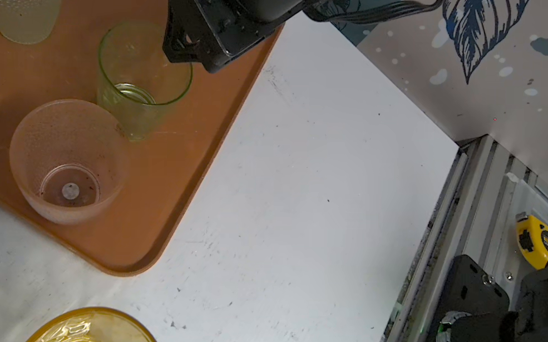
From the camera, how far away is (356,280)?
0.398m

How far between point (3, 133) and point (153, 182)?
13.0 centimetres

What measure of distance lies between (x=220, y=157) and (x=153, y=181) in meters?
0.075

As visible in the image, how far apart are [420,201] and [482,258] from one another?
92 millimetres

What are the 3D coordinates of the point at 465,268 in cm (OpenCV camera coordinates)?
(20.2, 10.0, 46.3)

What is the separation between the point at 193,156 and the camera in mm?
353

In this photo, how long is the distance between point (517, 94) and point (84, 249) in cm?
56.0

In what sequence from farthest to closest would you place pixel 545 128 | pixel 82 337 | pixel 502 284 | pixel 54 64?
pixel 545 128 > pixel 502 284 > pixel 54 64 > pixel 82 337

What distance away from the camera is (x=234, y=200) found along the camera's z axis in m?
0.361

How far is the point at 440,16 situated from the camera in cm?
54.0

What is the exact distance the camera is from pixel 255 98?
42.3 centimetres

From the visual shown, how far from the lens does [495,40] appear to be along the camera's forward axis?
0.529 metres

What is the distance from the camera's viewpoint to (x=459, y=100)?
1.974 ft

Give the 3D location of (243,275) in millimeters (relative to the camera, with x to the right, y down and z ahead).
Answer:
(-30, 87, 337)

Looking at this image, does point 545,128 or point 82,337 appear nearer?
point 82,337

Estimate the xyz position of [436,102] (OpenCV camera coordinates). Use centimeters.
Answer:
(23.4, -9.6, 62.1)

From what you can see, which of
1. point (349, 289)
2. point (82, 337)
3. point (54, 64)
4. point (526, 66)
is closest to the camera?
point (82, 337)

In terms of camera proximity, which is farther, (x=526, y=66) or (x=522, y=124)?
(x=522, y=124)

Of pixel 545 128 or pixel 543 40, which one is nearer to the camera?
pixel 543 40

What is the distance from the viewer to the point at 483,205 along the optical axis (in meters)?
0.541

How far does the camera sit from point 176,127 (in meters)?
0.354

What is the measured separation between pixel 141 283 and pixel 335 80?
1.113 ft

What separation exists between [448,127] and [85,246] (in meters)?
0.558
